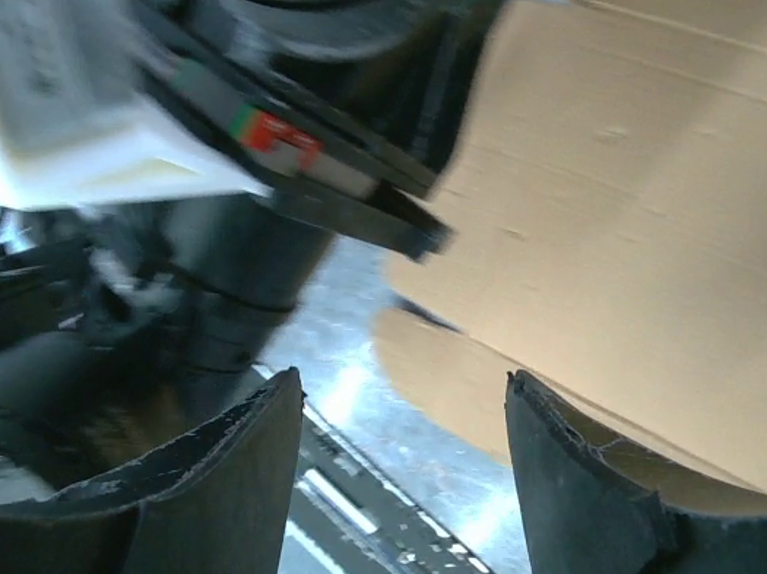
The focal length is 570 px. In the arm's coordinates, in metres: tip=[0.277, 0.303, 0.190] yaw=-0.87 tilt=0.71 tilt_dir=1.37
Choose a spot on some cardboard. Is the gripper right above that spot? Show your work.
Cardboard: at (658, 194)
Spot straight below the gripper: (564, 250)
Error right in the picture: about 0.041 m
Error up in the picture: about 0.030 m
Picture right, in the arm's axes = (cos(yaw), sin(yaw)) = (cos(-0.87), sin(-0.87)) = (0.645, -0.764)
Picture up, in the arm's axes = (-sin(yaw), cos(yaw)) = (0.764, 0.645)
Move = error right * picture right + error up * picture up = 0.041 * (0.645, -0.764) + 0.030 * (0.764, 0.645) = (0.049, -0.012) m
Goal = tip + move = (0.277, 0.303) + (0.049, -0.012) = (0.326, 0.291) m
Distance to move = sqrt(0.049^2 + (-0.012)^2) = 0.050 m
Lined up (within 0.02 m)? 0.050 >= 0.02, so no
